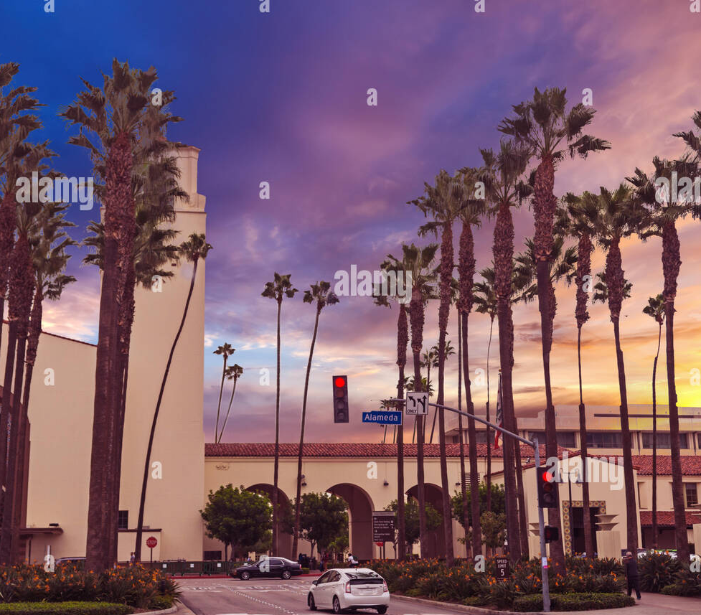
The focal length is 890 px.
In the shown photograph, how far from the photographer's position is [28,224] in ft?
127

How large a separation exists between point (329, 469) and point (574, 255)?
3568 cm

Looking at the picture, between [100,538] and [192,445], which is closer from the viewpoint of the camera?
[100,538]

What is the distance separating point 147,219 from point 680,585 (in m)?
26.0

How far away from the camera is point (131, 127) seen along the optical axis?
3269cm

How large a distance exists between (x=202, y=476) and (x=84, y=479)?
9.35 metres

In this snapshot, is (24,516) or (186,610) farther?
(24,516)

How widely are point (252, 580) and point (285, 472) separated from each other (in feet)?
56.4

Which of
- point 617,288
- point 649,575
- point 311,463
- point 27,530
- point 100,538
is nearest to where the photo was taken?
point 100,538

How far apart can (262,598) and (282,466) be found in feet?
117

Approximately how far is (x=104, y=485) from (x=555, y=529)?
14649 mm

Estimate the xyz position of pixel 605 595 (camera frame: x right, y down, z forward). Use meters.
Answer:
(8.17, 9.23, 28.35)

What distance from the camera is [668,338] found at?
36.6m

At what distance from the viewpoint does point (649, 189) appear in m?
37.0

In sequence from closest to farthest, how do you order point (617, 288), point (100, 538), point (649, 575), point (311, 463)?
1. point (100, 538)
2. point (649, 575)
3. point (617, 288)
4. point (311, 463)

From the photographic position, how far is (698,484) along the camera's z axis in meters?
73.4

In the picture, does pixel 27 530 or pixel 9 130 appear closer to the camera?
pixel 9 130

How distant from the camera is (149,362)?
69.9 meters

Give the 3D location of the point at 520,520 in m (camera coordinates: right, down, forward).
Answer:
(9.56, 11.98, 49.83)

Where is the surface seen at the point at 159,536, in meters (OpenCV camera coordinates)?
(-14.21, 17.06, 66.76)

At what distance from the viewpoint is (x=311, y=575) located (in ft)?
205

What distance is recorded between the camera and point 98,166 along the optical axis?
116ft

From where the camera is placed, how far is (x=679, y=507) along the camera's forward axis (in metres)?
35.0
